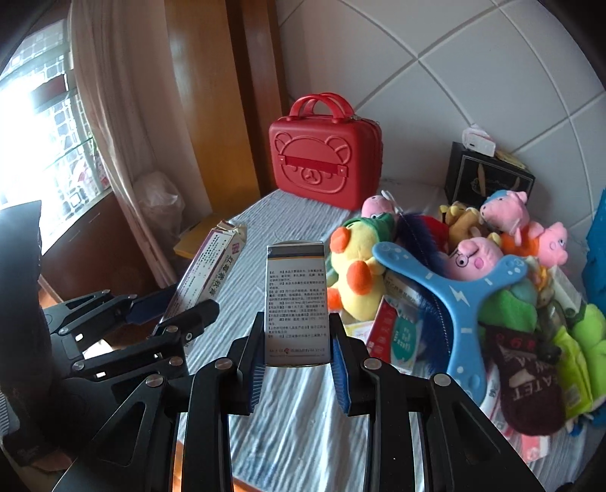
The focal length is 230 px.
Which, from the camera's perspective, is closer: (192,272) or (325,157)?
(192,272)

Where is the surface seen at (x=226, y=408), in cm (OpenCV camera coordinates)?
(-2.4, 4.9, 6.3)

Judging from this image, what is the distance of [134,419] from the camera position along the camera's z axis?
0.149 feet

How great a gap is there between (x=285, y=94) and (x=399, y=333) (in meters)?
0.751

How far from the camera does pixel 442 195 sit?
62.8cm

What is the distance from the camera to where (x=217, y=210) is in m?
1.020

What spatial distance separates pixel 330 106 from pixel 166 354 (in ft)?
1.783

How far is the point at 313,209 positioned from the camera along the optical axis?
2.035ft

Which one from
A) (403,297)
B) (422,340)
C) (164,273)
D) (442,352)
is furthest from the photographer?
(164,273)

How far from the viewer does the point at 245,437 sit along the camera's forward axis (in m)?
0.243

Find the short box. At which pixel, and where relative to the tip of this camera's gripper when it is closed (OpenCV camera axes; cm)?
(296, 299), offset (-0.2, -1.8, -2.5)

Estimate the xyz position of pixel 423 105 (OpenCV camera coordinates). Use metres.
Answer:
(0.384, -0.472, 0.529)

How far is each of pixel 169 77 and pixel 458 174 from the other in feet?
4.351

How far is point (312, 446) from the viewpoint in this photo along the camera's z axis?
229 millimetres

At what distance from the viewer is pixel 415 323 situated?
283 millimetres

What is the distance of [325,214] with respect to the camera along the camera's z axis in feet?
1.960

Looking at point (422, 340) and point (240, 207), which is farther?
point (240, 207)

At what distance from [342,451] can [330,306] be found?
0.223 metres
